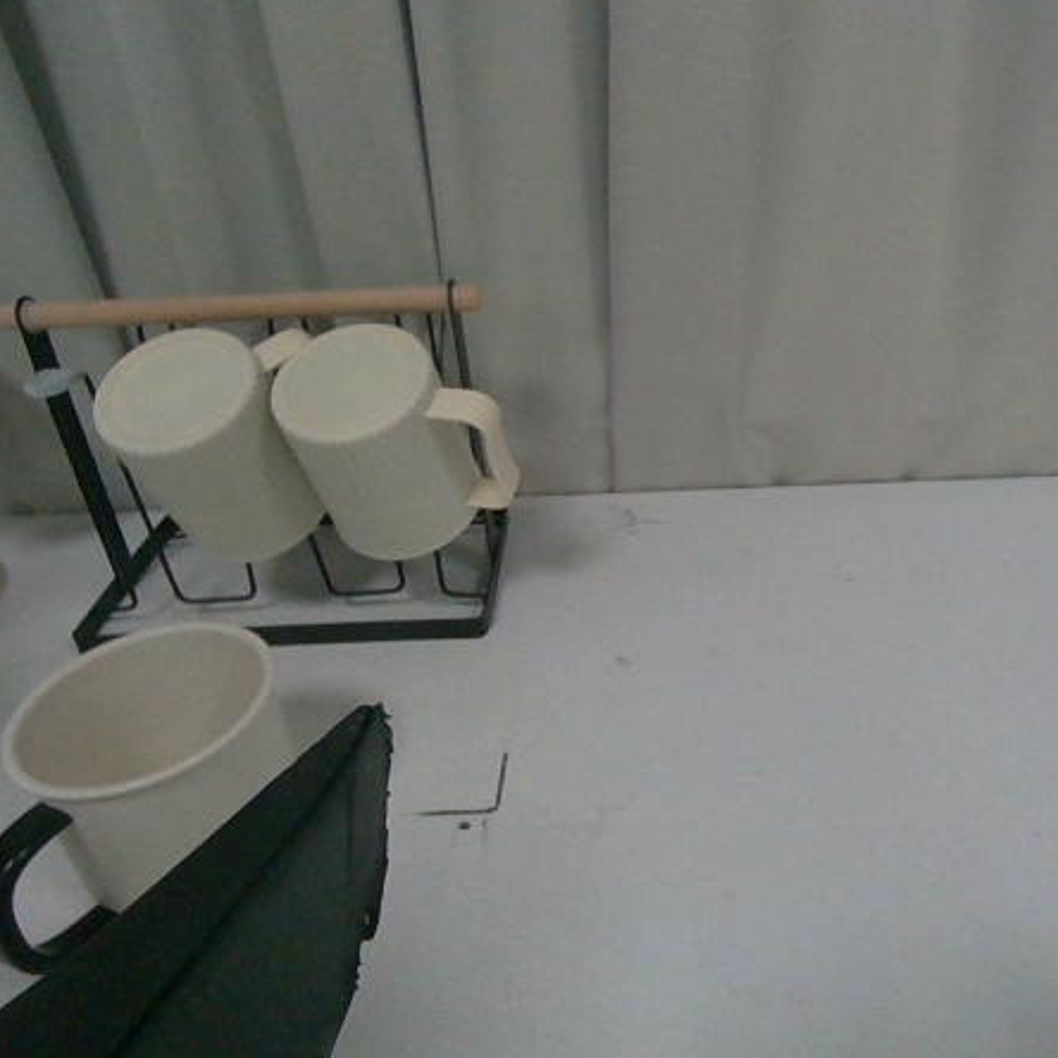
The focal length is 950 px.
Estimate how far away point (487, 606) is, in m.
0.529
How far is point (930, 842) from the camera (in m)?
0.399
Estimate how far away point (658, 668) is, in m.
0.499
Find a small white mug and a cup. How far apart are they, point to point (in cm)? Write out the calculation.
Small white mug: at (179, 408), depth ≈ 42.5 cm
Cup: at (144, 747), depth ≈ 40.2 cm
Offset in the image plane ≈ 14.7 cm
Depth offset = 42.5 - 40.2 = 2.3 cm
Distance = √(offset in the image plane² + depth offset²) = √(14.7² + 2.3²) = 14.9 cm
